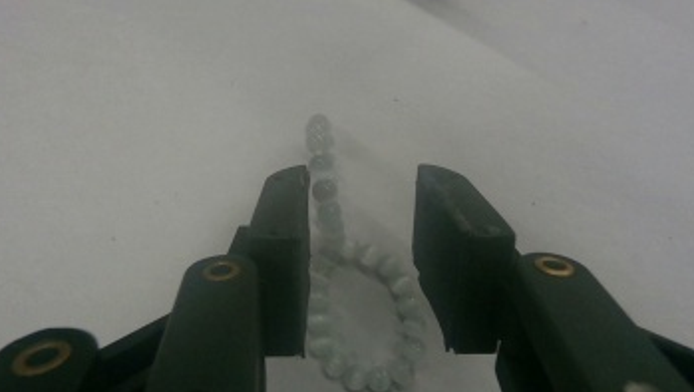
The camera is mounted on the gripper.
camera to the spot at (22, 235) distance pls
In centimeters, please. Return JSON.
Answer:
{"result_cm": 11.5}
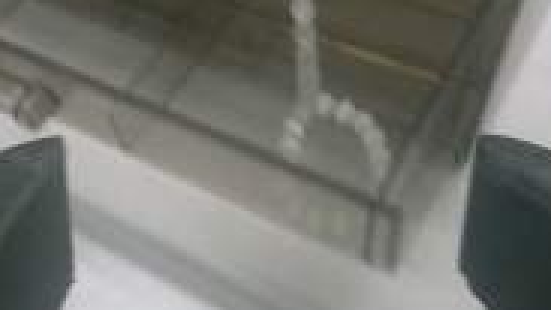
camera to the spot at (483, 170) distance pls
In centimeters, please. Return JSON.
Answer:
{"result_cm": 9.6}
